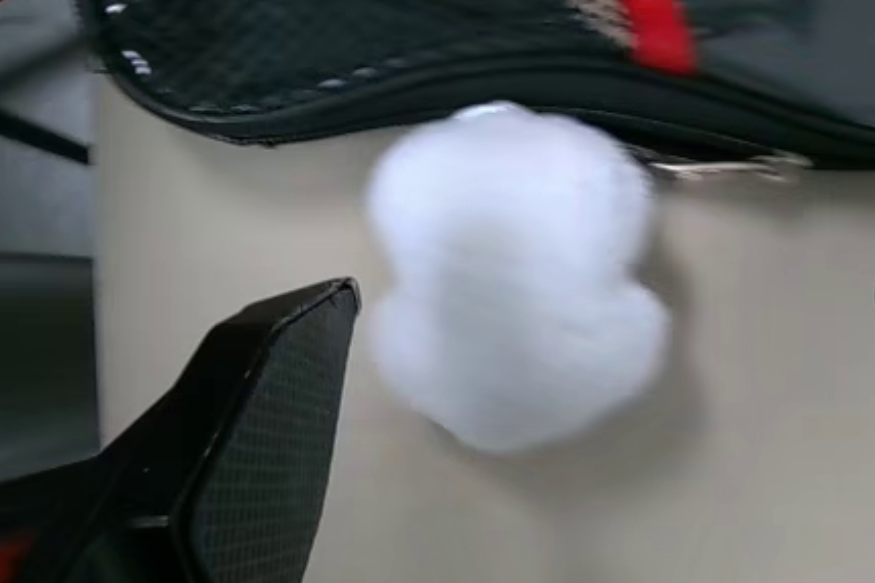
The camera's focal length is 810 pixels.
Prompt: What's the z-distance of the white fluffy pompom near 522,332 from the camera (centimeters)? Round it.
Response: Looks like 16 cm.

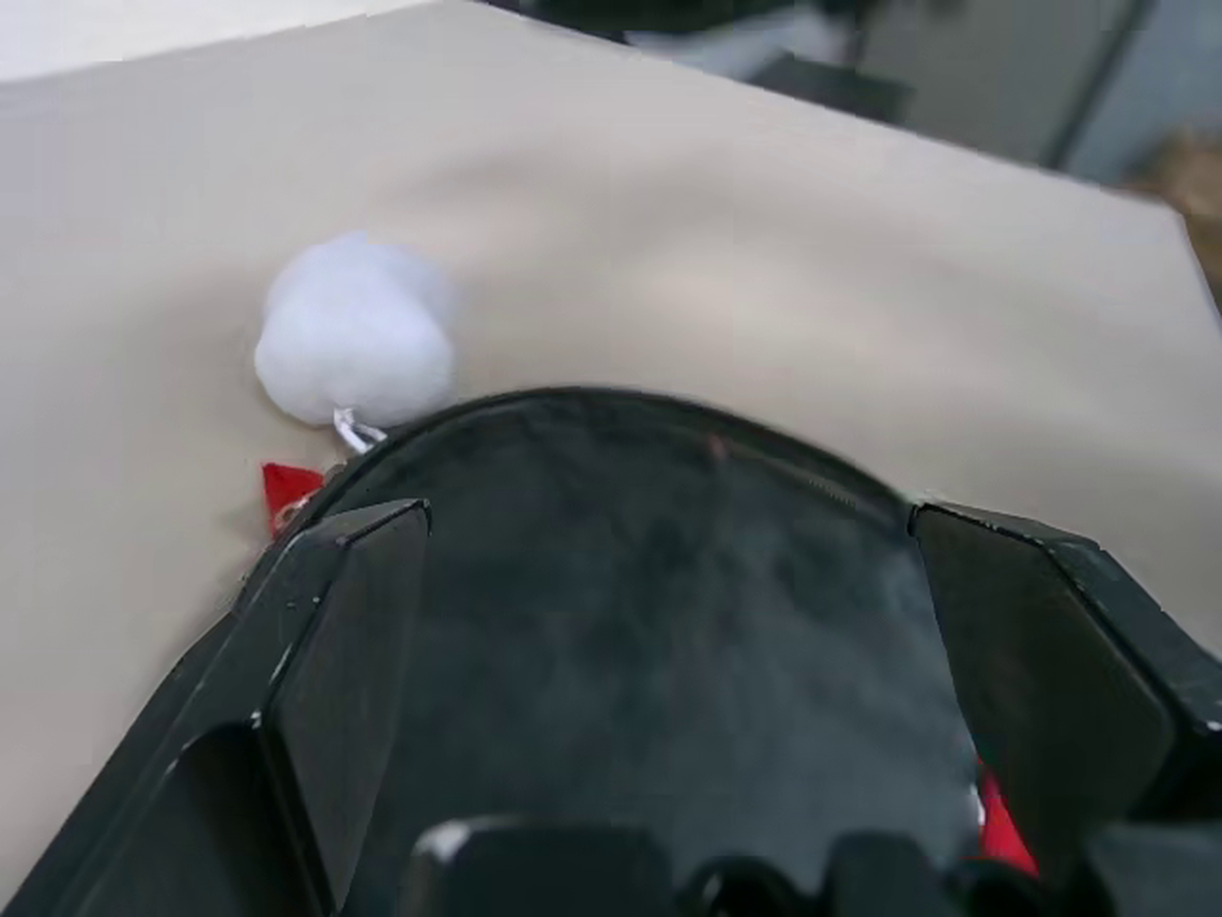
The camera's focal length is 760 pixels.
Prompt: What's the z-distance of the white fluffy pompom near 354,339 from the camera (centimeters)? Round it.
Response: Looks like 21 cm.

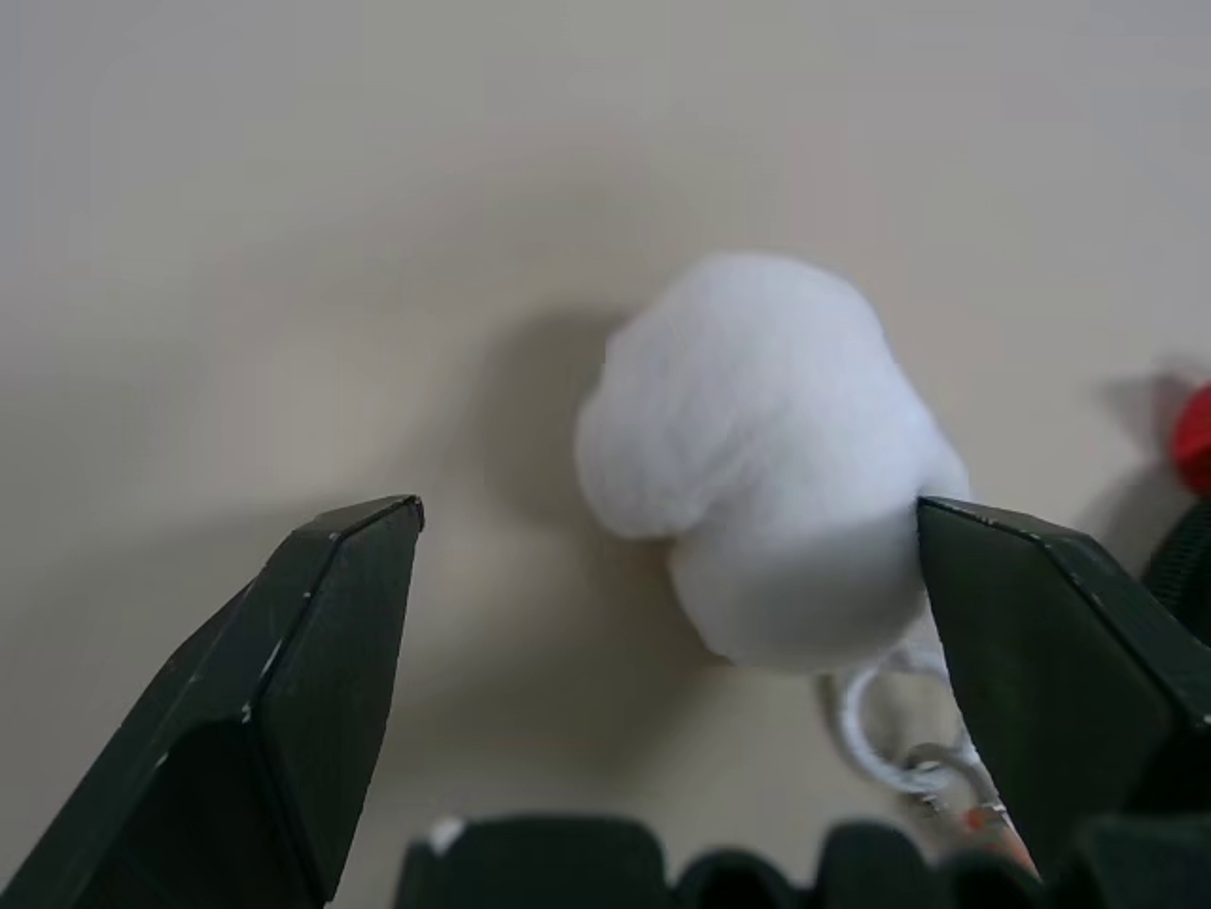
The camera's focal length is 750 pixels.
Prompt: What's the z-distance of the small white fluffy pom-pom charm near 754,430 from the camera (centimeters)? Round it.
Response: Looks like 9 cm.

